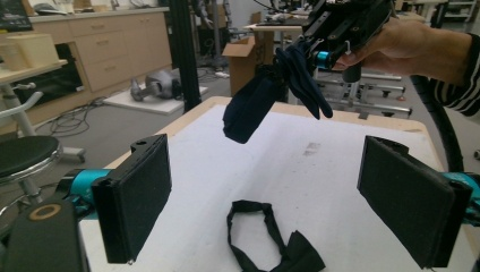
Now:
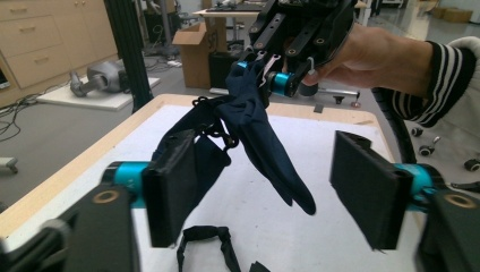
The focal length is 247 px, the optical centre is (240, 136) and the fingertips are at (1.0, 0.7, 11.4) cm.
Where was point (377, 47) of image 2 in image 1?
[411, 36]
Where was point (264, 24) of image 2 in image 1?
[313, 19]
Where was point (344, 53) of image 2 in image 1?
[379, 41]
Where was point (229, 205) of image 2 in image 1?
[273, 188]
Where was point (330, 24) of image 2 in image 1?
[364, 16]
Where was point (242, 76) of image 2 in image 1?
[292, 51]
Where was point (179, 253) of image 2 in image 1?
[228, 219]
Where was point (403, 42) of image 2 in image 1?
[439, 33]
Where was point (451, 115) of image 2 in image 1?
out of view
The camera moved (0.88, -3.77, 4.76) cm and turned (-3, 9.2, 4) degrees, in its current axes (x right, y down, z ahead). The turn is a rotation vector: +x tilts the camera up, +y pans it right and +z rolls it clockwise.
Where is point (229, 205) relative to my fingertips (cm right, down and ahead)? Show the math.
Match in image 1: (273, 188)
Lens distortion: small
Corrected for the turn = (273, 188) rotated by (3, -9.2, -4) degrees = (236, 173)
Parallax in y = 173 − 205 = -32 px
Pixels from centre = 173 − 136 = 37 px
Depth = (focal length × move down − pixels from centre × move ahead) ÷ parallax = (247 × (-3.77) − 37 × 4.76) ÷ (-32) = (-931.19 − 176.12) ÷ (-32) = -1107.31 ÷ (-32) = 34.6 cm
Right of the camera = (x − centre x) × depth ÷ focal length = (229 − 240) × 34.6 ÷ 247 = -1.5 cm
Down from the camera = (y − centre y) × depth ÷ focal length = (205 − 136) × 34.6 ÷ 247 = 9.7 cm
From the fingertips = (right, down, depth) − fingertips = (-1.5, 9.7, 34.6) − (1.0, 0.7, 11.4) = (-2.5, 9.0, 23.2) cm
Between the fingers? no
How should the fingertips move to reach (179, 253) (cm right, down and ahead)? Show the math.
Match in image 1: (228, 219)
Lens distortion: small
Corrected for the turn = (228, 219) rotated by (3, -9.2, -4) degrees = (194, 208)
Parallax in y = 208 − 253 = -45 px
Pixels from centre = 208 − 136 = 72 px
Depth = (focal length × move down − pixels from centre × move ahead) ÷ parallax = (247 × (-3.77) − 72 × 4.76) ÷ (-45) = (-931.19 − 342.72) ÷ (-45) = -1273.91 ÷ (-45) = 28.3 cm
Right of the camera = (x − centre x) × depth ÷ focal length = (179 − 240) × 28.3 ÷ 247 = -7.0 cm
Down from the camera = (y − centre y) × depth ÷ focal length = (253 − 136) × 28.3 ÷ 247 = 13.4 cm
From the fingertips = (right, down, depth) − fingertips = (-7.0, 13.4, 28.3) − (1.0, 0.7, 11.4) = (-8.0, 12.7, 16.9) cm
Between the fingers? no
